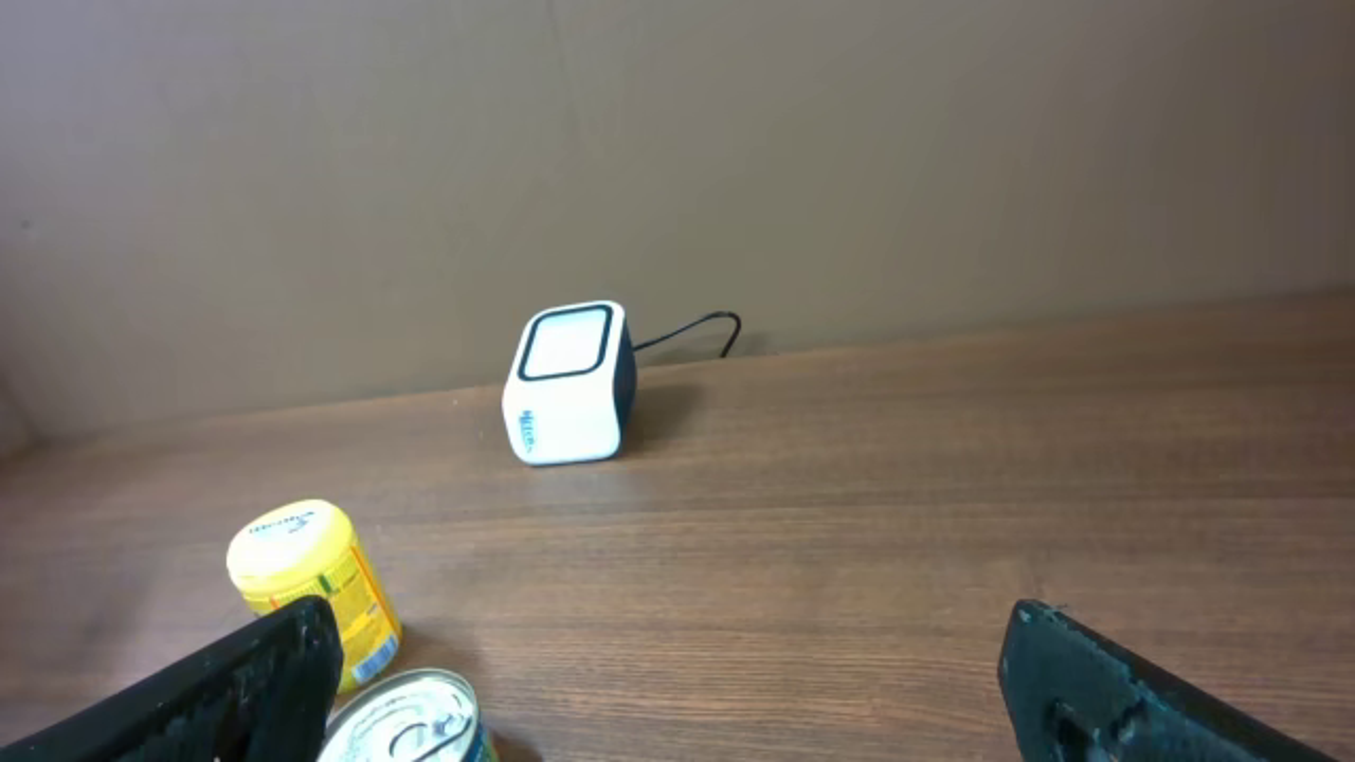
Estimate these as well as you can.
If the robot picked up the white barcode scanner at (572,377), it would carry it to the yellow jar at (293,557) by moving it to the left in the frame.
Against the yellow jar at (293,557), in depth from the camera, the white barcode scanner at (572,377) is farther.
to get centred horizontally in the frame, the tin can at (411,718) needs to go right.
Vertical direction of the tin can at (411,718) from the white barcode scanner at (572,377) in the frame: down
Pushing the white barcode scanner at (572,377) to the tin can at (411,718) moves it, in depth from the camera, closer
